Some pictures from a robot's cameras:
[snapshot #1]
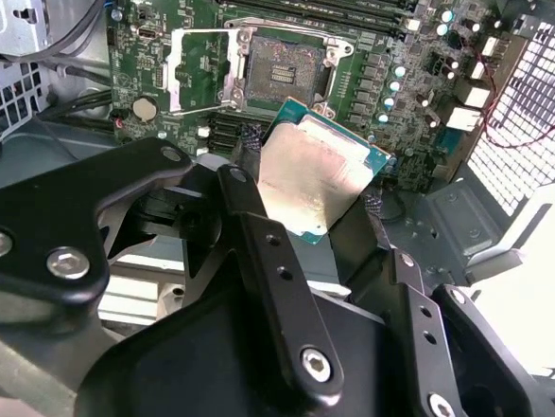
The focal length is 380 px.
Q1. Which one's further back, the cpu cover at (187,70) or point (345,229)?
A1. cpu cover at (187,70)

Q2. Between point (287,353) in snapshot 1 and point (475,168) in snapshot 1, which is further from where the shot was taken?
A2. point (475,168) in snapshot 1

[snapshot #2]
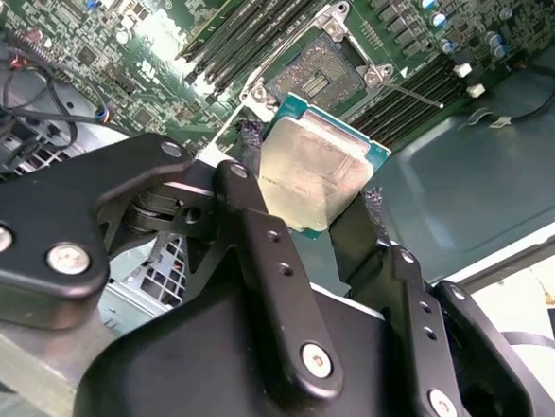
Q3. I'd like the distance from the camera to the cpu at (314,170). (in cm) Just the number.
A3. 14.1

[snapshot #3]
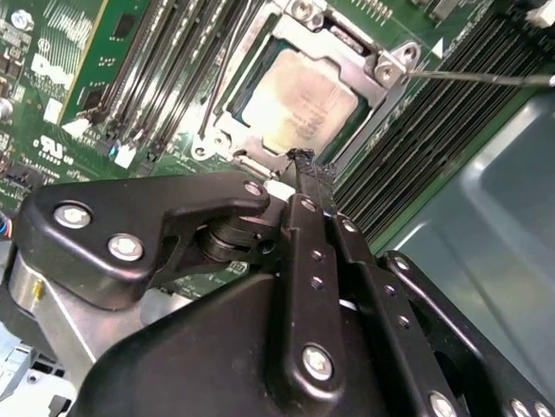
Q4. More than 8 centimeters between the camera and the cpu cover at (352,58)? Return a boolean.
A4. true

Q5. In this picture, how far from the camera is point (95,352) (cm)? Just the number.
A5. 6.3

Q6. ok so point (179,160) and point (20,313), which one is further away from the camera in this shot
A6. point (179,160)

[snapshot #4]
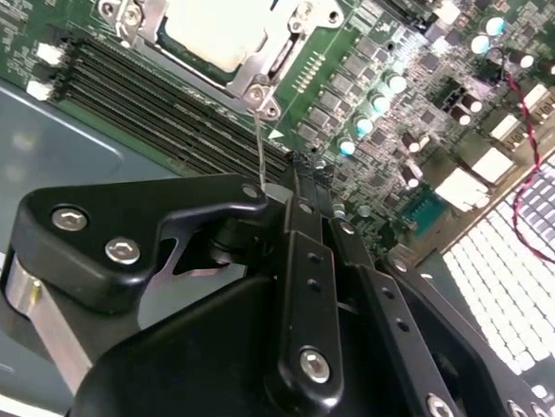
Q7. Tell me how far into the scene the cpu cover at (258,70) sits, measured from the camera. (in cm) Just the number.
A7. 18.7

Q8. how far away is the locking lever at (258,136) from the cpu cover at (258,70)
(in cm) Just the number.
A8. 3.6

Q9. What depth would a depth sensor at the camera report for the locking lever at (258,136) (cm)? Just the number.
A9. 20.7

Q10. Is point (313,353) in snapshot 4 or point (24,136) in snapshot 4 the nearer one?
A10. point (313,353) in snapshot 4

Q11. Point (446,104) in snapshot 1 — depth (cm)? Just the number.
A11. 31.4

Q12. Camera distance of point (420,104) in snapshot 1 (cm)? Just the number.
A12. 32.1

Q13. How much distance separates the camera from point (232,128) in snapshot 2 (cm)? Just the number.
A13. 30.9

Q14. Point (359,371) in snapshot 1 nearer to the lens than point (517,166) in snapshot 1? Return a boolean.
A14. true

